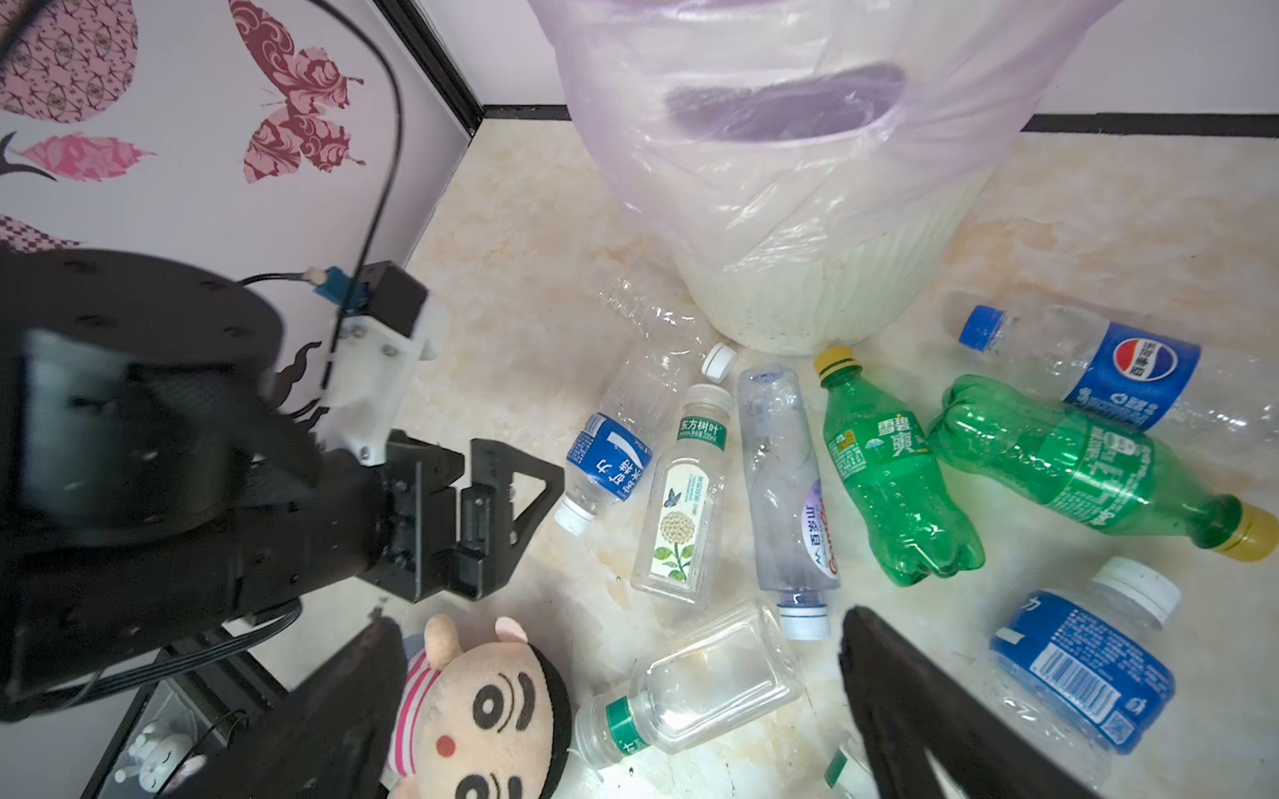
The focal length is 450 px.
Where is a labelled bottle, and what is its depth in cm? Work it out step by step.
Location: (797, 570)
Edges: (750, 510), (821, 497)
Apparent size = sqrt((821 - 750)**2 + (510 - 497)**2) = 72 px
True size ~ 5.0 cm
Distance from the camera = focal length * true size / apparent size = 450 * 5.0 / 72 = 31.2 cm
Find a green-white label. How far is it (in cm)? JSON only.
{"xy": [623, 730], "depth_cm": 31.1}
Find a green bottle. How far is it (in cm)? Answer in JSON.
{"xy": [921, 531], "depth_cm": 28.1}
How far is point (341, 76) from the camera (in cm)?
55.8
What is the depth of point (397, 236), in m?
0.67
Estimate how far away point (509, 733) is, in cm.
29.9
